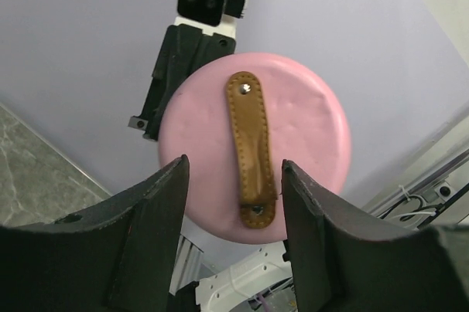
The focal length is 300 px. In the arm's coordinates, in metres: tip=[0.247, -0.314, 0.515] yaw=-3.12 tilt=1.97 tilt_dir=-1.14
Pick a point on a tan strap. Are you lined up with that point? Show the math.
Tan strap: pixel (244, 95)
Where the gripper would land if lowered straight down: (234, 164)
Offset right in the picture ≈ -0.018 m, ignoring height (the point only appears right of the landing spot because of the viewpoint)
Offset up in the picture ≈ 0.016 m
Picture right, in the arm's axes = (cos(yaw), sin(yaw)) = (cos(-3.12), sin(-3.12)) = (-1.000, -0.022)
Picture up, in the arm's axes = (-sin(yaw), cos(yaw)) = (0.022, -1.000)
Move = offset right · picture right + offset up · picture up = -0.018 · (-1.000, -0.022) + 0.016 · (0.022, -1.000) = (0.018, -0.016) m
New position = tip + move = (0.247, -0.314) + (0.018, -0.016) = (0.265, -0.330) m
Distance to move = √(0.018² + (-0.016)²) = 0.024 m
Lined up (within 0.02 m)? 0.024 ≥ 0.02, so no
